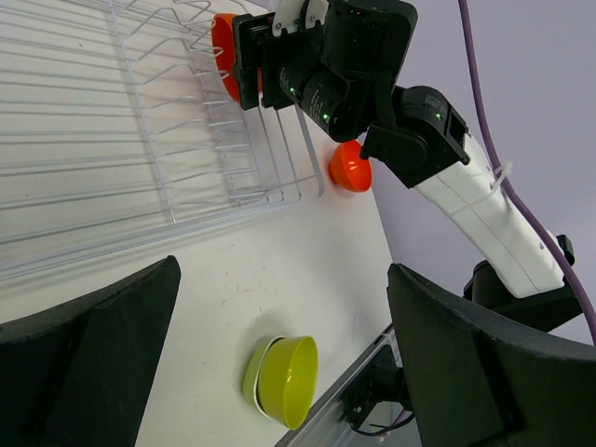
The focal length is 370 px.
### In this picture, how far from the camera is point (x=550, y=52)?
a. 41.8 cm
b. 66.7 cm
b

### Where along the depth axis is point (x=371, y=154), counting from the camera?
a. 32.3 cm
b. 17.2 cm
a

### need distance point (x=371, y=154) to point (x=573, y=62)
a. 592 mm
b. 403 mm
a

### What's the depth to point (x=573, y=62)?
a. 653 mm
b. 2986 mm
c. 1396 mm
a

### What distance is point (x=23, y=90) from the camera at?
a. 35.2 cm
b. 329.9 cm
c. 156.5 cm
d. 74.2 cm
a

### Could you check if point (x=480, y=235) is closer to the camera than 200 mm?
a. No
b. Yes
a

